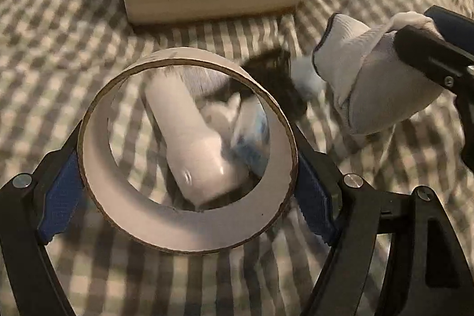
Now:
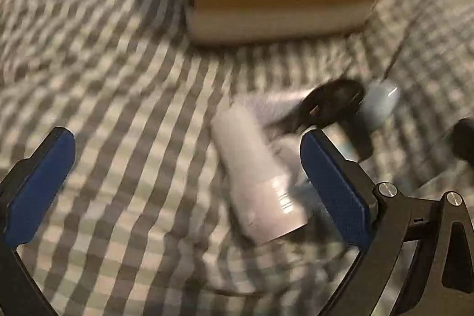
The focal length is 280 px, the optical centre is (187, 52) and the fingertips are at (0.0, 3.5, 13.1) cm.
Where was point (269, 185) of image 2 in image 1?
[203, 149]
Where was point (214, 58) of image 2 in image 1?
[150, 36]
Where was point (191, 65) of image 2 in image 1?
[128, 43]
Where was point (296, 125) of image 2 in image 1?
[228, 94]
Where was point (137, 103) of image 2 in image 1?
[76, 77]
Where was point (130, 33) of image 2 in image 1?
[71, 14]
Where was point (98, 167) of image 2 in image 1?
[41, 134]
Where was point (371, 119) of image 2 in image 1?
[303, 91]
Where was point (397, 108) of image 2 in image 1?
[329, 82]
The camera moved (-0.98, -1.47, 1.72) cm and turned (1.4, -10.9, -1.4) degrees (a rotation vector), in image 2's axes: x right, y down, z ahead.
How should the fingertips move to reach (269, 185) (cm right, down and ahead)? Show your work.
Match in image 1: (203, 149)
Lens distortion: too large to triangulate
Depth: about 15.4 cm
Right of the camera: about 5.1 cm
Down from the camera: about 8.2 cm
Offset = (right, down, depth) - fingertips = (5.1, 8.2, 15.4) - (0.0, 3.5, 13.1) = (5.1, 4.7, 2.3) cm
Would the fingertips close on that exact spot? no
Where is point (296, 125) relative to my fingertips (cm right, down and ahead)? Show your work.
Match in image 1: (228, 94)
Lens distortion: too large to triangulate
Depth: about 21.0 cm
Right of the camera: about 8.9 cm
Down from the camera: about 5.9 cm
Offset = (right, down, depth) - fingertips = (8.9, 5.9, 21.0) - (0.0, 3.5, 13.1) = (8.9, 2.4, 7.9) cm
Would the fingertips close on that exact spot? no
